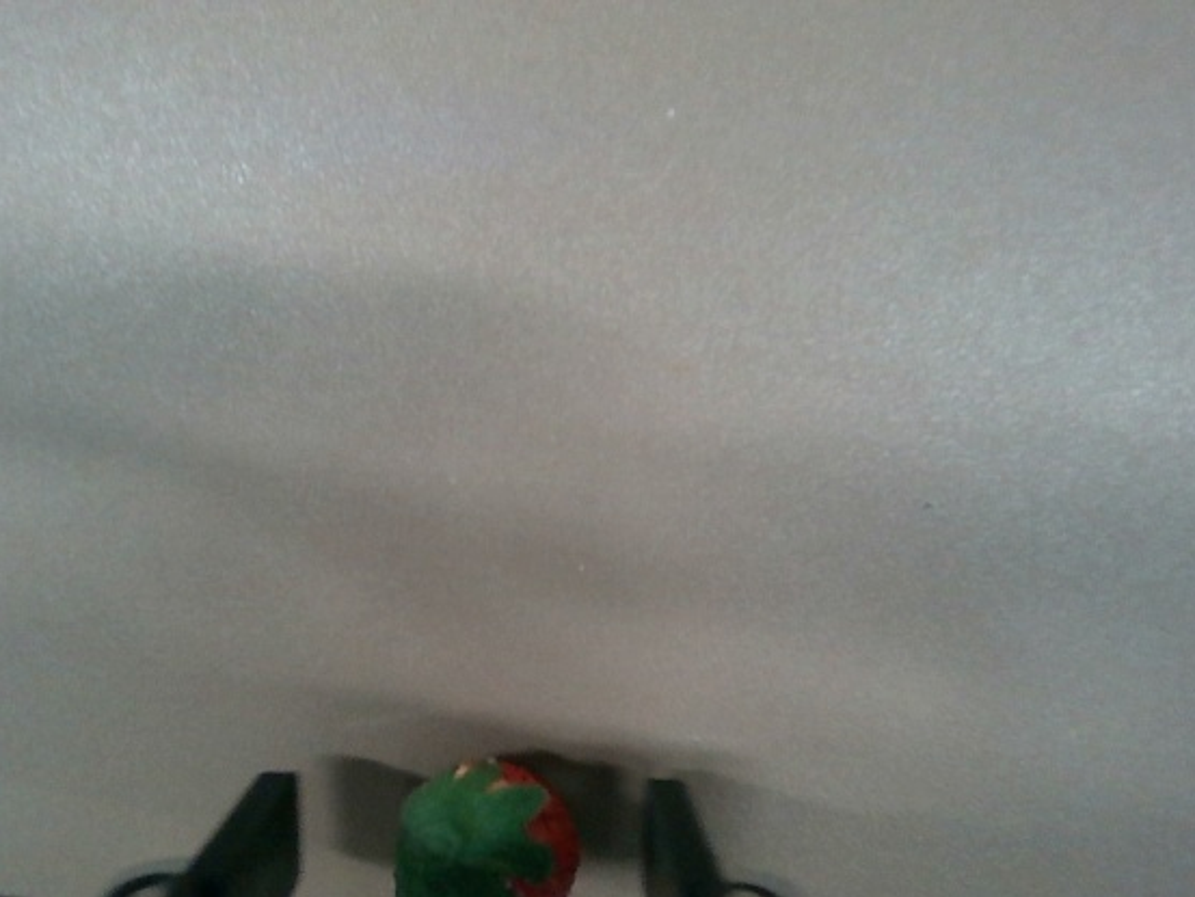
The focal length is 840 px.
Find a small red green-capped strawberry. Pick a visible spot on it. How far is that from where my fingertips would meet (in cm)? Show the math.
Where the fingertips would meet: at (470, 844), depth ~ 16.4 cm
Small red green-capped strawberry: at (489, 837), depth ~ 13.6 cm
Ahead = object depth - fingertip depth = 13.6 - 16.4 = -2.8 cm
Right of the fingertips ~ 0.5 cm
Down from the fingertips ~ -1.2 cm
Distance = sqrt(ahead**2 + right**2 + down**2) = sqrt((-2.8)**2 + 0.5**2 + (-1.2)**2) = 3.1 cm
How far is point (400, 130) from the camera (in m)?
0.135
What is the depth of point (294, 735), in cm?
16.0
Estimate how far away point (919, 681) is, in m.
0.146
